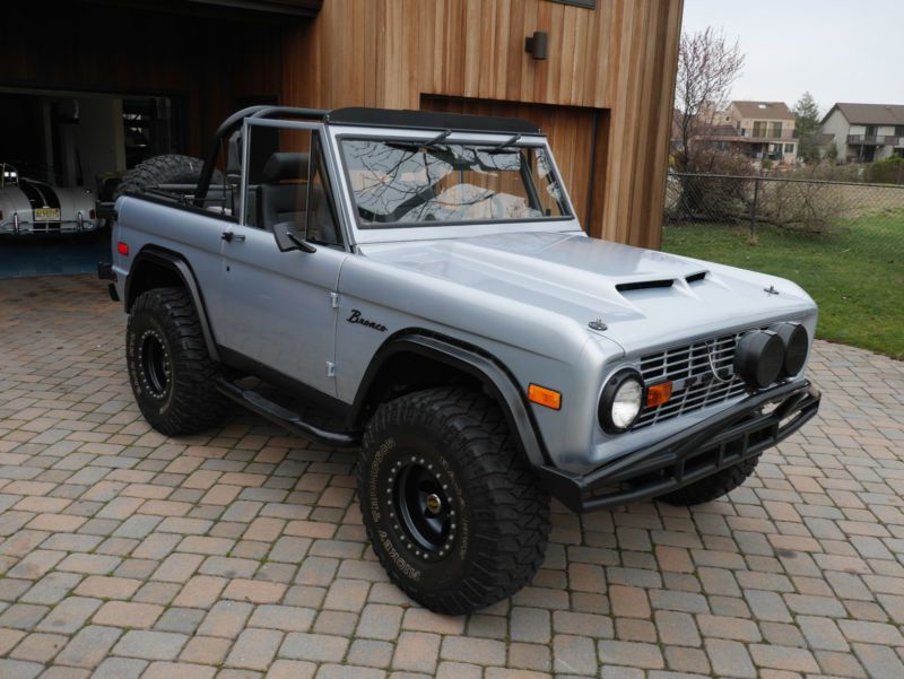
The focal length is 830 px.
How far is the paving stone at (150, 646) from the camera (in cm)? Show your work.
Edge pixels: (118, 643), (180, 648)
Physical span ≈ 23.5 cm
Apparent span = sqrt((180 - 118)^2 + (648 - 643)^2) = 62 px
Depth = focal length * physical span / apparent span = 830 * 23.5 / 62 = 314.6 cm
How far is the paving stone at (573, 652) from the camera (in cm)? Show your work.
Edge pixels: (553, 655), (596, 655)
Physical span ≈ 16.3 cm
Apparent span = 596 - 553 = 43 px
Depth = focal length * physical span / apparent span = 830 * 16.3 / 43 = 314.6 cm
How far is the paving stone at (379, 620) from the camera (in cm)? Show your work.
Edge pixels: (359, 621), (401, 621)
Physical span ≈ 16.7 cm
Apparent span = 401 - 359 = 42 px
Depth = focal length * physical span / apparent span = 830 * 16.7 / 42 = 330.0 cm
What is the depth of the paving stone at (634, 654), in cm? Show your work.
Edge pixels: (598, 651), (662, 657)
Physical span ≈ 24.6 cm
Apparent span = sqrt((662 - 598)^2 + (657 - 651)^2) = 64 px
Depth = focal length * physical span / apparent span = 830 * 24.6 / 64 = 319.0 cm
